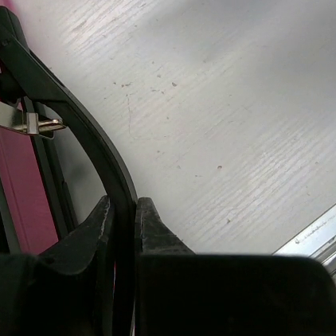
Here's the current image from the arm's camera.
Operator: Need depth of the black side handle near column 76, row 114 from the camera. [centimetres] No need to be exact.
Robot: 13 centimetres.
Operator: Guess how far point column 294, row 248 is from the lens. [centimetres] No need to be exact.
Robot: 22 centimetres.
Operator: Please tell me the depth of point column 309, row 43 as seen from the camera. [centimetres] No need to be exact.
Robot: 22 centimetres.
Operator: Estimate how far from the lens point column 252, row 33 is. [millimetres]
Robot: 218 millimetres.
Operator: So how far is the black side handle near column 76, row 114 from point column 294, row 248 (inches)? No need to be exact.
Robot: 7 inches.
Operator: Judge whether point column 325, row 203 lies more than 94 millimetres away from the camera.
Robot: Yes.
